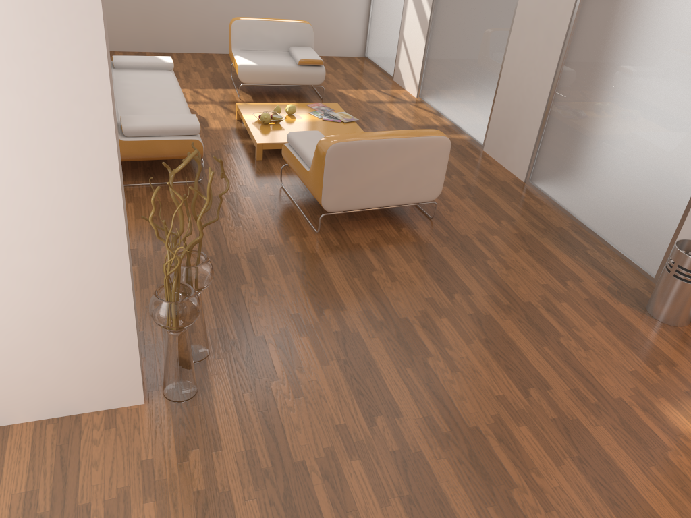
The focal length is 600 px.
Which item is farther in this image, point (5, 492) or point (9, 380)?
point (9, 380)

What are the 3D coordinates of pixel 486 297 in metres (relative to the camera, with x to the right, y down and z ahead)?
(0.83, 0.23, 3.55)

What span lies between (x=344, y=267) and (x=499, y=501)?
5.61 ft

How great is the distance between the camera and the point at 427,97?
6.64 meters

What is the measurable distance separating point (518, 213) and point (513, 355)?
174 centimetres

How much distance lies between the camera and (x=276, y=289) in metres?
3.40

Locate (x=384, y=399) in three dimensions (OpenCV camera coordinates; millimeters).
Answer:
(181, 646, 2749)

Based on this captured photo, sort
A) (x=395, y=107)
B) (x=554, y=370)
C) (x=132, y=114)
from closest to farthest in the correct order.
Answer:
(x=554, y=370) < (x=132, y=114) < (x=395, y=107)

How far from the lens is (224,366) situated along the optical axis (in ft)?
9.27

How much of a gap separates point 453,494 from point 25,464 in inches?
64.7

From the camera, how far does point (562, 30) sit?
4472 mm

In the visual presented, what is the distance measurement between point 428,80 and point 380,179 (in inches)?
123

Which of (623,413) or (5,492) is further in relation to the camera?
(623,413)

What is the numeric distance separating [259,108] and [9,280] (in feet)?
12.3

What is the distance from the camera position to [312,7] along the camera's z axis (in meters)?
7.70

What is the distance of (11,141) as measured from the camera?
6.08 feet

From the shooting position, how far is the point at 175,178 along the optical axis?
447 centimetres

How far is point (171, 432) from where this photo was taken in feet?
8.09

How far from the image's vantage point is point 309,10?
304 inches

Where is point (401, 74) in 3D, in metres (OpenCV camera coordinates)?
(0.67, -2.21, 7.16)

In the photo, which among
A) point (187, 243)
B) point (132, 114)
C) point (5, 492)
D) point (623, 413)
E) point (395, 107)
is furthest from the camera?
point (395, 107)

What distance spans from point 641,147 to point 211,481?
332 cm
